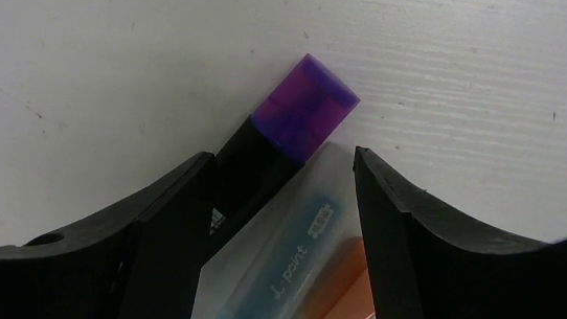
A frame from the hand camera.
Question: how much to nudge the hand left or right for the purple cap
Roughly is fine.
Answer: right 10 mm

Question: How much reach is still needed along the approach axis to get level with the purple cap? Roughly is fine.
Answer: 14 mm

